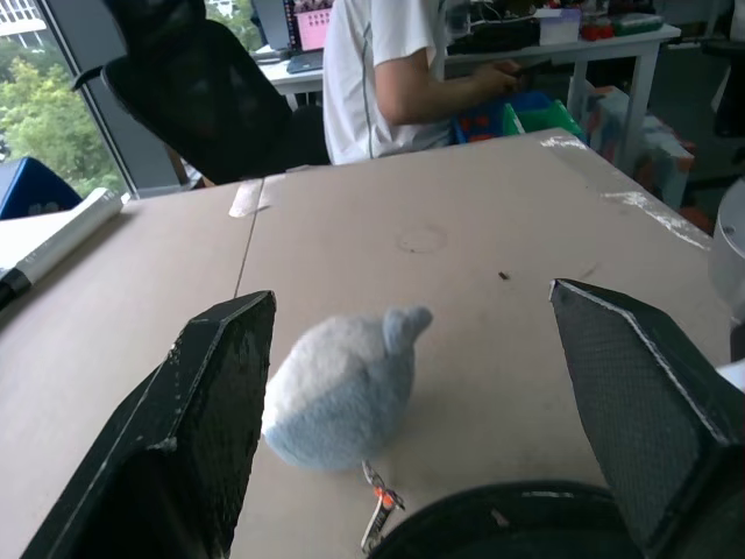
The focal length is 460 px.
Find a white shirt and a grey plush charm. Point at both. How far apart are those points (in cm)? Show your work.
White shirt: at (370, 34), depth ≈ 83.7 cm
Grey plush charm: at (340, 390), depth ≈ 20.2 cm
Difference in the image plane ≈ 51.2 cm
Depth difference = 83.7 - 20.2 = 63.5 cm
Distance = √(difference in the image plane² + depth difference²) = √(51.2² + 63.5²) = 81.6 cm
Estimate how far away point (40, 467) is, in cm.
27.7
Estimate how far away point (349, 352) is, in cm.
21.0
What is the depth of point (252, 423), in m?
0.081
